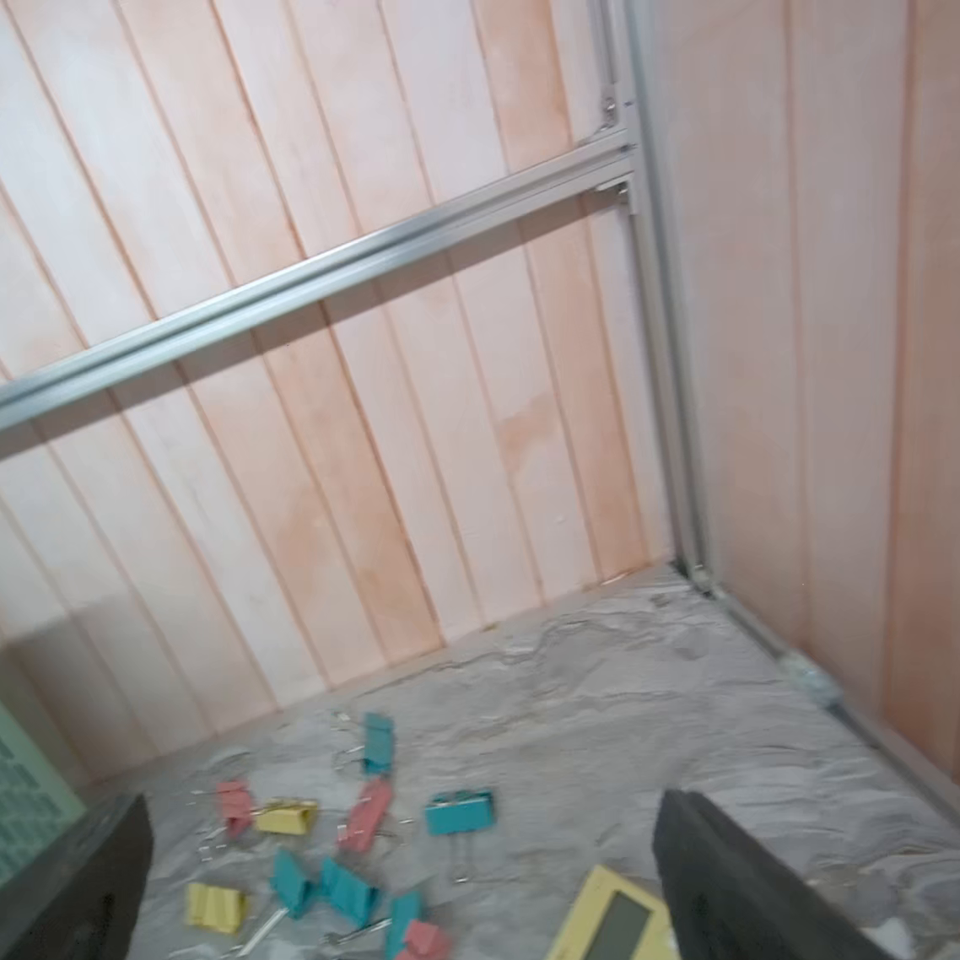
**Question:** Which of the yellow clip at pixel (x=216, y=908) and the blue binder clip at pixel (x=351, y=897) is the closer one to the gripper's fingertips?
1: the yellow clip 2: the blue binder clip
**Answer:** 2

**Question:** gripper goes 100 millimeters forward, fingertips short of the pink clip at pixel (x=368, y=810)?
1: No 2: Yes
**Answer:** 2

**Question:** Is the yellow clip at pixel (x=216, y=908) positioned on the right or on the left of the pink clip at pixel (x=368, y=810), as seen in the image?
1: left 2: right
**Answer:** 1

